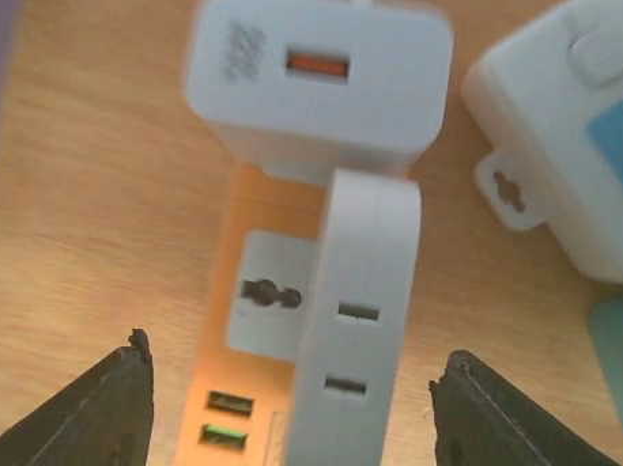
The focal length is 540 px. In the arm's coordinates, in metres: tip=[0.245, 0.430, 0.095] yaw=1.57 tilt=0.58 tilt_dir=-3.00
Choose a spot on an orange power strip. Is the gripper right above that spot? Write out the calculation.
Orange power strip: pixel (233, 431)
Going straight down, the gripper lands at: (294, 379)
Error right in the picture ≈ -0.022 m
Error up in the picture ≈ -0.027 m
Picture right, in the arm's axes = (cos(yaw), sin(yaw)) = (cos(1.57), sin(1.57)) = (0.001, 1.000)
Picture up, in the arm's axes = (-sin(yaw), cos(yaw)) = (-1.000, 0.001)
Move = error right * picture right + error up * picture up = -0.022 * (0.001, 1.000) + (-0.027) * (-1.000, 0.001) = (0.027, -0.022) m
Target = tip + move = (0.245, 0.430) + (0.027, -0.022) = (0.272, 0.408) m
Distance to move = sqrt(0.027^2 + (-0.022)^2) = 0.035 m
Lined up (within 0.02 m)? 0.035 >= 0.02, so no
